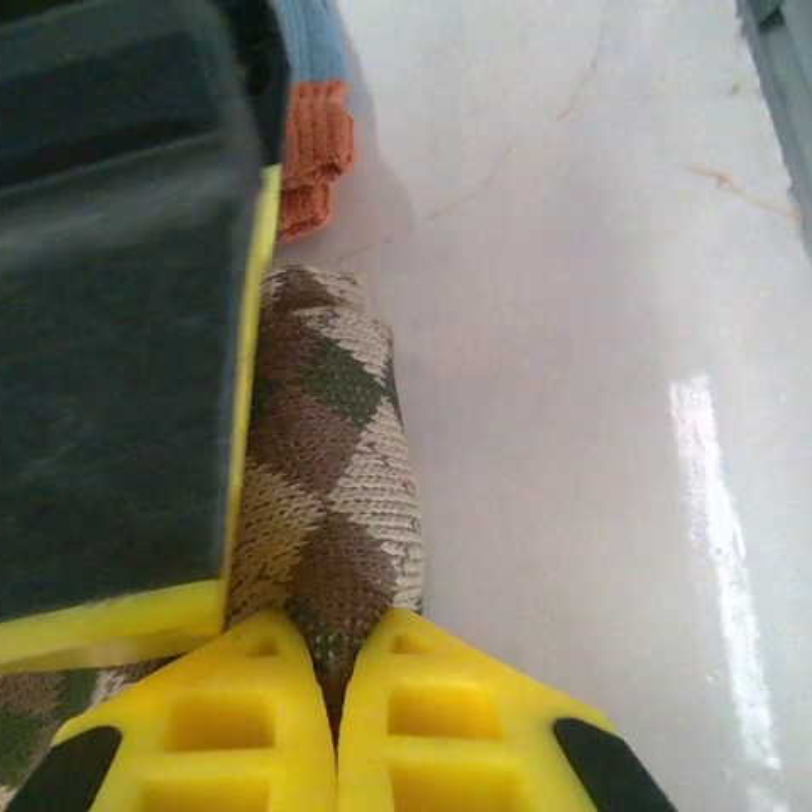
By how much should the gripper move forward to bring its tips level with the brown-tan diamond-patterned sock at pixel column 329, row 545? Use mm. 12 millimeters
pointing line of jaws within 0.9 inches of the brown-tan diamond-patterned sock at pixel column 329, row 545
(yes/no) yes
